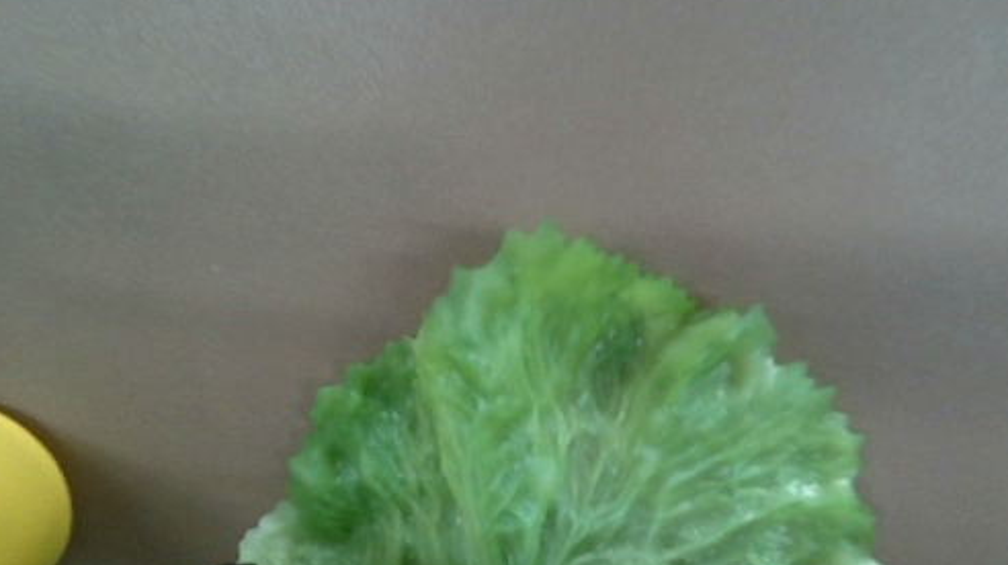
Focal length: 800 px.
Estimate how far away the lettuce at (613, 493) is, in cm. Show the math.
True span ≈ 12.6 cm
Edges: (241, 551), (857, 456)
Span in the image = √((857 - 241)² + (551 - 456)²) = 623 px
Distance = focal length × true span / span in the image = 800 × 12.6 / 623 = 16.2 cm
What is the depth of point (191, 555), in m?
0.17
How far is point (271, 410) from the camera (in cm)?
16.6
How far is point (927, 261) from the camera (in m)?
0.15
